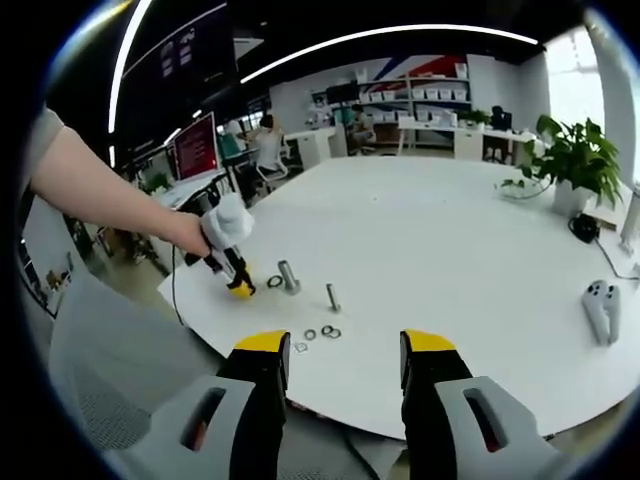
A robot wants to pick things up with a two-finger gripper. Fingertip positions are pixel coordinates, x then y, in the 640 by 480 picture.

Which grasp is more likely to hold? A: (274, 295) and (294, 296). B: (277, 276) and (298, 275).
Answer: B

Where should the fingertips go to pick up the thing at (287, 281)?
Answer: [[277, 280], [297, 272]]

